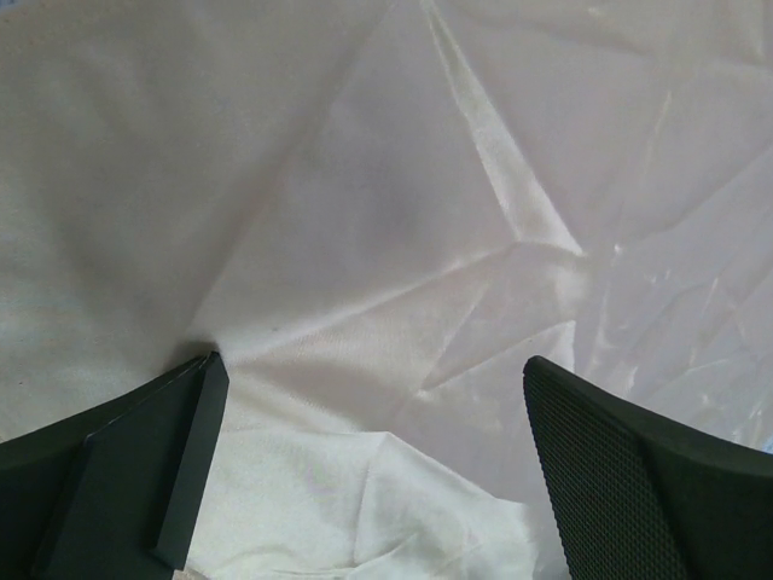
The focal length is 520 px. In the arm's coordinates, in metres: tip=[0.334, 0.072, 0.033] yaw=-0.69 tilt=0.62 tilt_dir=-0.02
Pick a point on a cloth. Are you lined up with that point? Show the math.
Cloth: at (391, 193)
Spot straight below the gripper: (335, 322)
Error right in the image ≈ 0.020 m
Error up in the image ≈ 0.040 m
Image right, in the arm's axes = (cos(yaw), sin(yaw)) = (cos(-0.69), sin(-0.69)) = (0.771, -0.637)
Image up, in the arm's axes = (-sin(yaw), cos(yaw)) = (0.637, 0.771)
Move = error right · image right + error up · image up = 0.020 · (0.771, -0.637) + 0.040 · (0.637, 0.771) = (0.041, 0.018) m
Target = tip + move = (0.334, 0.072) + (0.041, 0.018) = (0.375, 0.090) m
Length of the move = √(0.041² + 0.018²) = 0.045 m
Lined up (within 0.02 m)? 0.045 ≥ 0.02, so no
